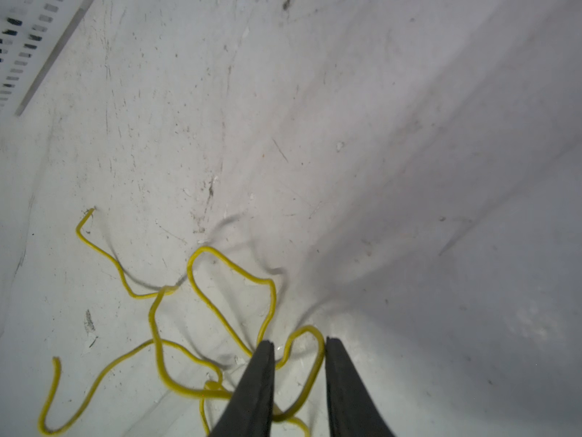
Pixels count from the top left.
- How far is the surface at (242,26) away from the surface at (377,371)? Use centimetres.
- 17.0 centimetres
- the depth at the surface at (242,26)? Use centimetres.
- 12.5 centimetres
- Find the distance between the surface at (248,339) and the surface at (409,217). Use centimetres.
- 10.6 centimetres
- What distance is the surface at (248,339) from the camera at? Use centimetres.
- 14.2 centimetres
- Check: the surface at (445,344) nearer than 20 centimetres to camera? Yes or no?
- yes
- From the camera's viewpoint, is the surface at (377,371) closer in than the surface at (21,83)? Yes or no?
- yes
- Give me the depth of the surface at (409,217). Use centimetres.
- 9.7 centimetres
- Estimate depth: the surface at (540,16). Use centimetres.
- 7.4 centimetres
